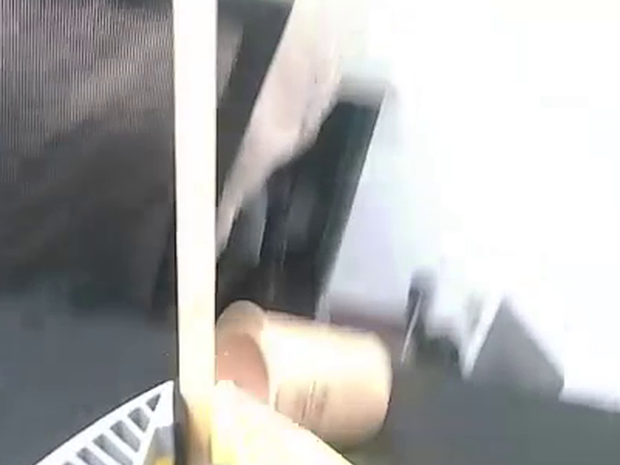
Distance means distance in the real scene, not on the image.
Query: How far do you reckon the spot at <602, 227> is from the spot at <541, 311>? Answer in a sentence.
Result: The 3D distance between the spot at <602, 227> and the spot at <541, 311> comes to 18.0cm.
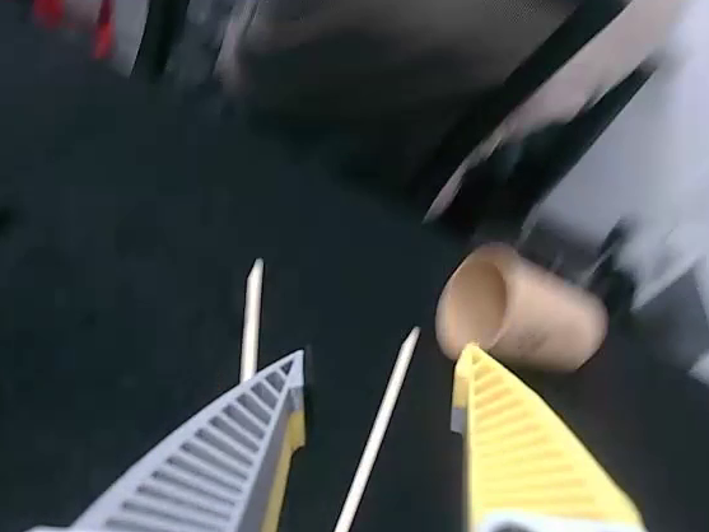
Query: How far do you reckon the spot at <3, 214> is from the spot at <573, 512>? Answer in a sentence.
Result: The 3D distance between the spot at <3, 214> and the spot at <573, 512> comes to 32.4cm.
